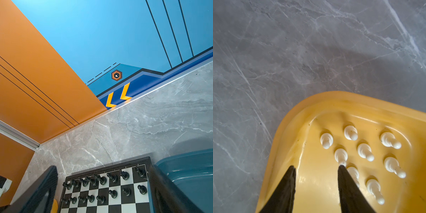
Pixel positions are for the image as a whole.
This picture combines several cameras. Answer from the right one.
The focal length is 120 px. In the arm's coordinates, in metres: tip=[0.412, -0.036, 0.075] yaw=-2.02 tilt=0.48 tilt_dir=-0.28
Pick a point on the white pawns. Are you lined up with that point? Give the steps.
White pawns: at (341, 156)
Going straight down, the gripper lands at: (320, 148)
Error right in the picture ≈ 0.026 m
Error up in the picture ≈ -0.006 m
Picture right, in the arm's axes = (cos(yaw), sin(yaw)) = (cos(-2.02), sin(-2.02)) = (-0.434, -0.901)
Picture up, in the arm's axes = (-sin(yaw), cos(yaw)) = (0.901, -0.434)
Move = error right × picture right + error up × picture up = 0.026 × (-0.434, -0.901) + (-0.006) × (0.901, -0.434) = (-0.017, -0.021) m
Goal = tip + move = (0.412, -0.036) + (-0.017, -0.021) = (0.395, -0.057) m
Length of the move = √((-0.017)² + (-0.021)²) = 0.027 m
Lined up (within 0.02 m)? 0.027 ≥ 0.02, so no
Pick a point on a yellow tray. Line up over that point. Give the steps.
Yellow tray: at (390, 107)
Going straight down, the gripper lands at: (320, 148)
Error right in the picture ≈ 0.052 m
Error up in the picture ≈ 0.048 m
Picture right, in the arm's axes = (cos(yaw), sin(yaw)) = (cos(-2.02), sin(-2.02)) = (-0.434, -0.901)
Picture up, in the arm's axes = (-sin(yaw), cos(yaw)) = (0.901, -0.434)
Move = error right × picture right + error up × picture up = 0.052 × (-0.434, -0.901) + 0.048 × (0.901, -0.434) = (0.021, -0.068) m
Goal = tip + move = (0.412, -0.036) + (0.021, -0.068) = (0.433, -0.104) m
Length of the move = √(0.021² + (-0.068)²) = 0.071 m
Lined up to begin with (within 0.02 m)? 0.071 ≥ 0.02, so no
